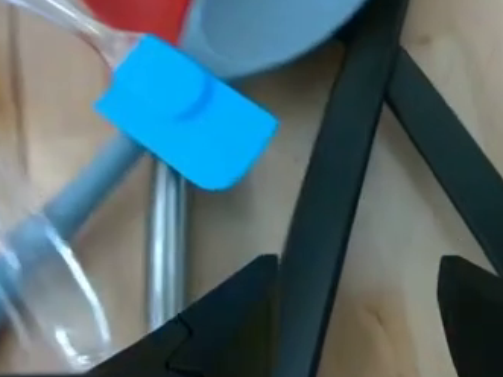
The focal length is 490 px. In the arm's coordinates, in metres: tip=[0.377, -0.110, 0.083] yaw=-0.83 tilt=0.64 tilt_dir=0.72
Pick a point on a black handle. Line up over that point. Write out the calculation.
Black handle: at (327, 240)
Going straight down, the gripper lands at: (343, 300)
Error right in the image ~ -0.006 m
Error up in the image ~ 0.017 m
Image right, in the arm's axes = (cos(yaw), sin(yaw)) = (cos(-0.83), sin(-0.83)) = (0.675, -0.738)
Image up, in the arm's axes = (-sin(yaw), cos(yaw)) = (0.738, 0.675)
Move = error right * image right + error up * image up = -0.006 * (0.675, -0.738) + 0.017 * (0.738, 0.675) = (0.008, 0.016) m
New position = tip + move = (0.377, -0.110) + (0.008, 0.016) = (0.385, -0.094) m
Length of the move = sqrt(0.008**2 + 0.016**2) = 0.018 m
Lined up to begin with (within 0.02 m)? 0.018 < 0.02, so yes
